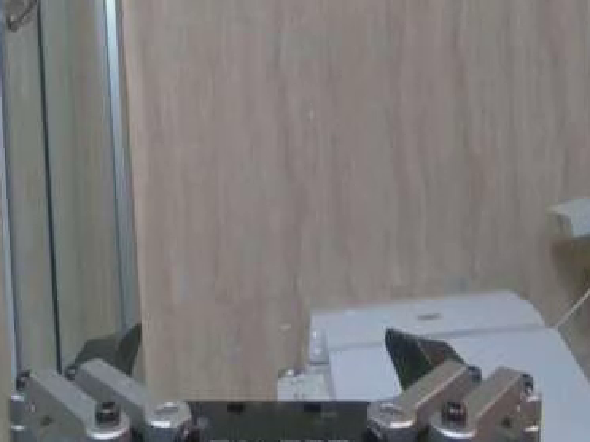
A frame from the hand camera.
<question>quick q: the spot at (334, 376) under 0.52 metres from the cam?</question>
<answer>no</answer>
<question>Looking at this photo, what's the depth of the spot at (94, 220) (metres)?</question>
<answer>about 0.930 metres</answer>
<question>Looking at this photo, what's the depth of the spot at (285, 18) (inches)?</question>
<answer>about 43.5 inches</answer>
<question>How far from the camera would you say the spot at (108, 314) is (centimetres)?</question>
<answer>about 97.4 centimetres</answer>
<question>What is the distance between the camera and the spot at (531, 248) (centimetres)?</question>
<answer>about 114.7 centimetres</answer>
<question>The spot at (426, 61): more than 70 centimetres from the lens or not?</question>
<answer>yes</answer>
